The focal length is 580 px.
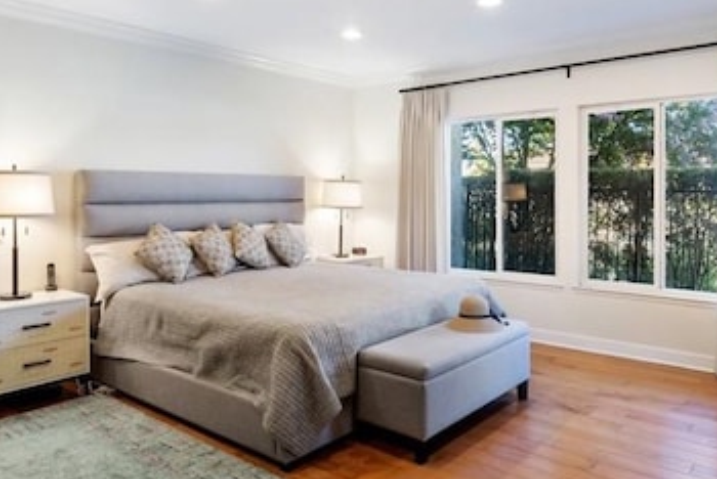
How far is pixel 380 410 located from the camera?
10.2ft

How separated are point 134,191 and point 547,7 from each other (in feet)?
11.0

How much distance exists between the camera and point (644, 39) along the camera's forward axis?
4423mm

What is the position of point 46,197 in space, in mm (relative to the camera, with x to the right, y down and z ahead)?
(-1957, -275, 3735)

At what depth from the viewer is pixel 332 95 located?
6.27 m

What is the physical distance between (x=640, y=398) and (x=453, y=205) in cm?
260

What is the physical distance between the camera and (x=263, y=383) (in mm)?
2996

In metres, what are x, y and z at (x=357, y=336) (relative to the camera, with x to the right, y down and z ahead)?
(0.00, 0.52, 3.18)

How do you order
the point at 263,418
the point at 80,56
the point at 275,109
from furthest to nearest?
the point at 275,109, the point at 80,56, the point at 263,418

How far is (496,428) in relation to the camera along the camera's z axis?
11.1ft

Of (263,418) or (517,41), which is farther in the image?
(517,41)

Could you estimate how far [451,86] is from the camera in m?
5.60

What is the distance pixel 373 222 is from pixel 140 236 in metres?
2.60

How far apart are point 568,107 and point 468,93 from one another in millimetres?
1032

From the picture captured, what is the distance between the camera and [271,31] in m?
4.60

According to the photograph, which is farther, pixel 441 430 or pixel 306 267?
pixel 306 267

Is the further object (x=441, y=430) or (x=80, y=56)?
(x=80, y=56)

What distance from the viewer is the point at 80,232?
14.2ft

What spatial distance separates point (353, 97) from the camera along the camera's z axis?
6493mm

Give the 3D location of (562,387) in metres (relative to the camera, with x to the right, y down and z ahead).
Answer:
(1.42, 1.02, 4.03)

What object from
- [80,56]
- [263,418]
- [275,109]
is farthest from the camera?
[275,109]

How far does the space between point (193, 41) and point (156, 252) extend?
1903 millimetres

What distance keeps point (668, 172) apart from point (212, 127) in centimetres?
388
